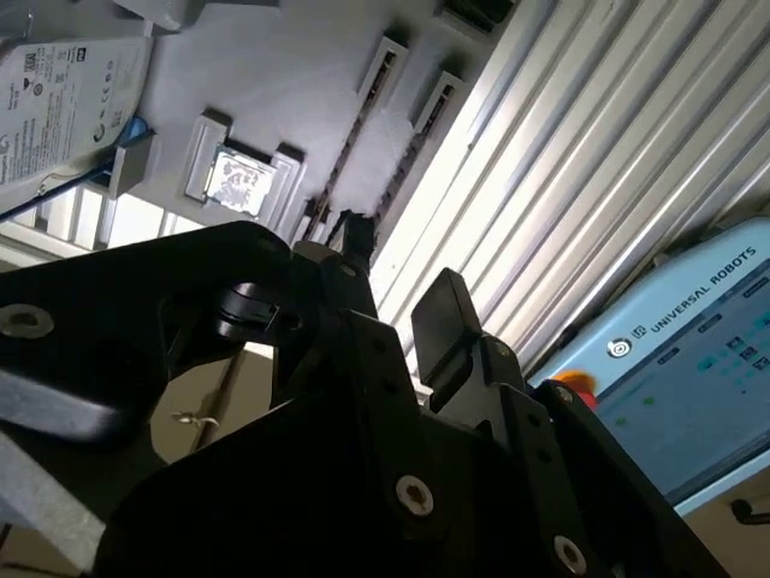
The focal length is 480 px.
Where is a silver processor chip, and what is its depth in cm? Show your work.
Pixel: (238, 180)
Edge pixels: (211, 170), (267, 194)
Apparent size = sqrt((267 - 211)^2 + (194 - 170)^2) = 61 px
Actual size: about 3.6 cm
Depth = focal length * actual size / apparent size = 480 * 3.6 / 61 = 28.3 cm
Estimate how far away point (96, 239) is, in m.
0.333
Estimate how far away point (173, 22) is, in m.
0.140
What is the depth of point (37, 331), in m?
0.064
